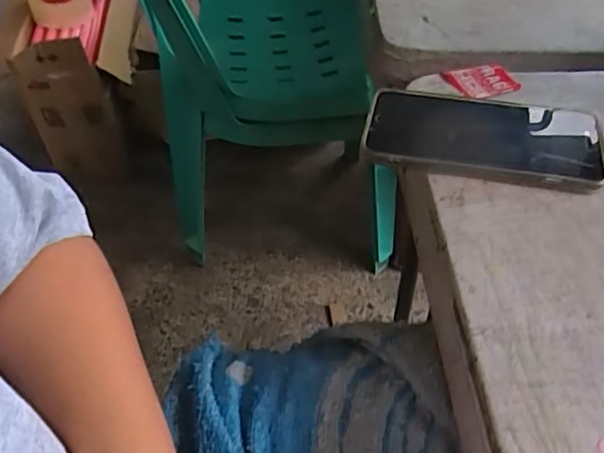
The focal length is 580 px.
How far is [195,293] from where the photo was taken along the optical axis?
4.016 ft

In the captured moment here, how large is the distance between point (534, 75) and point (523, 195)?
0.152 meters

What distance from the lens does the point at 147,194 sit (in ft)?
4.746

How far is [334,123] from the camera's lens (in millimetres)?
940

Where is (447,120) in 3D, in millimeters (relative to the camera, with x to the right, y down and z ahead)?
(101, -74, 401)

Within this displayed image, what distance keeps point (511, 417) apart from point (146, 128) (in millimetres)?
1275

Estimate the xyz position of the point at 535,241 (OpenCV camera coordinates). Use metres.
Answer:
(0.140, 0.009, 0.343)

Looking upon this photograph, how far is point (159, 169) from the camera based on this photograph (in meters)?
1.402

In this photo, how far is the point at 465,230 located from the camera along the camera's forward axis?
1.145ft

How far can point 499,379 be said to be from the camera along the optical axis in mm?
284

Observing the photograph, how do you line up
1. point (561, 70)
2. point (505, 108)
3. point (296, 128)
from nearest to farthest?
point (505, 108), point (561, 70), point (296, 128)

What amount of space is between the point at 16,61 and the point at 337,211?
742 millimetres

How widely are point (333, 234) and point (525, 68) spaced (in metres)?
0.933

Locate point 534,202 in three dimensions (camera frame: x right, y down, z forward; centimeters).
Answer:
(14.8, -1.6, 36.5)

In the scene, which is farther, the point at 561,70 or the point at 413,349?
the point at 561,70

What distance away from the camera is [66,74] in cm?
115.6

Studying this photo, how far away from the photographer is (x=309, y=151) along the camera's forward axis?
1462 mm

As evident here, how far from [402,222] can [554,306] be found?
86.0 cm

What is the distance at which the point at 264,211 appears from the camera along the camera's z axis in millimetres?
1462

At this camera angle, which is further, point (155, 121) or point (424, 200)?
point (155, 121)

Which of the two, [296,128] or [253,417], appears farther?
[296,128]

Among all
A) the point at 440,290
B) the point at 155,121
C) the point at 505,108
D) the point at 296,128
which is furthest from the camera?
the point at 155,121
